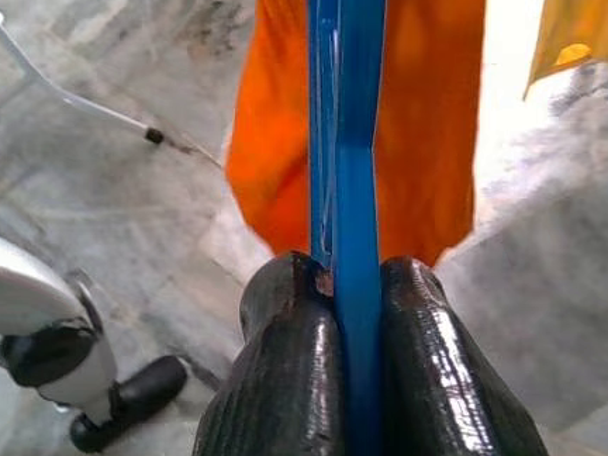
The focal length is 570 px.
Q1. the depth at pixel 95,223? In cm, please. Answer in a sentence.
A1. The distance between the lens and pixel 95,223 is 102.5 cm.

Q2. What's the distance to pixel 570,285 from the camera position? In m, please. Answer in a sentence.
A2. Pixel 570,285 is at a depth of 0.874 m.

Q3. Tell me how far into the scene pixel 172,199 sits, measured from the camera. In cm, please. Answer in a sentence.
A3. Along the camera's viewing axis, pixel 172,199 is 103.0 cm out.

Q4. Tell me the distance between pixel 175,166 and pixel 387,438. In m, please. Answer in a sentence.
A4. The estimated distance from pixel 387,438 to pixel 175,166 is 1.039 m.

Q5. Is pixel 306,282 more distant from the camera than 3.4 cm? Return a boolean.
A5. true

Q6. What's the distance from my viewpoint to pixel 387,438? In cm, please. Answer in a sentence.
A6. The estimated depth of pixel 387,438 from the camera is 6.6 cm.

